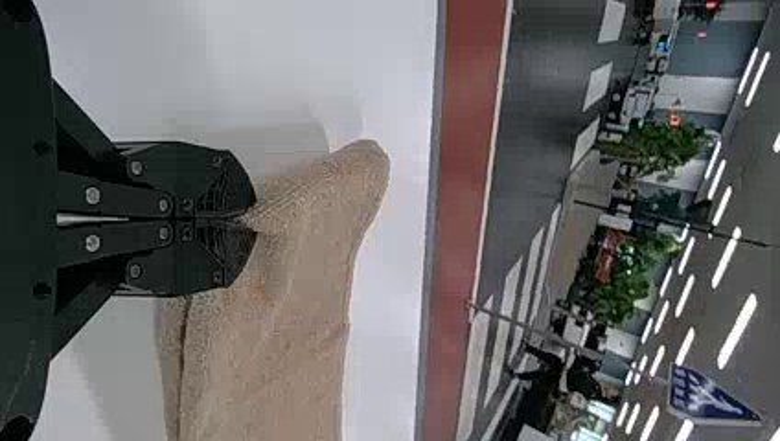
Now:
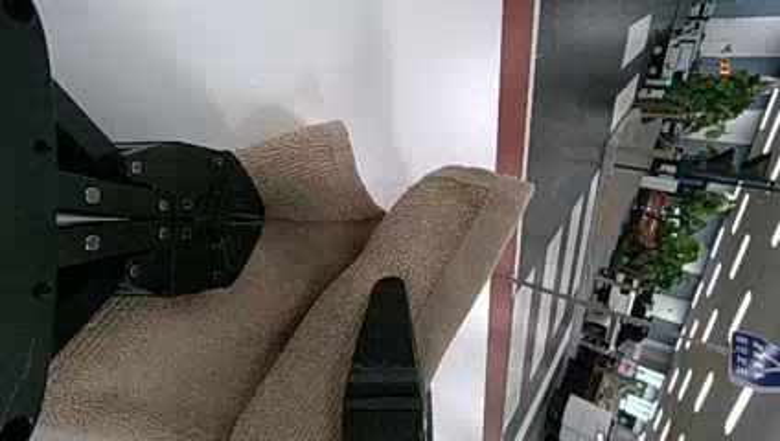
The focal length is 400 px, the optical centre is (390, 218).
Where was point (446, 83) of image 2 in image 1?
[371, 93]
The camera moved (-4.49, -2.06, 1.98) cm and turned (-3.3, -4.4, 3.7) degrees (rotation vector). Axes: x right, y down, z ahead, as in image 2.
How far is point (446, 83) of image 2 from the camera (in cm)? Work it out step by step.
Match in image 1: (371, 93)
Lens distortion: small
With the camera's turn undone = (371, 93) rotated by (3.3, 4.4, -3.7) degrees = (393, 68)
Disparity in x = 393 − 446 = -53 px
Pixels from centre = 393 − 390 = 3 px
Depth = (focal length × move right − pixels from centre × move ahead) / disparity = (400 × (-4.49) − 3 × 1.98) / (-53) = (-1796 − 5.94) / (-53) = -1801.94 / (-53) = 34.0 cm
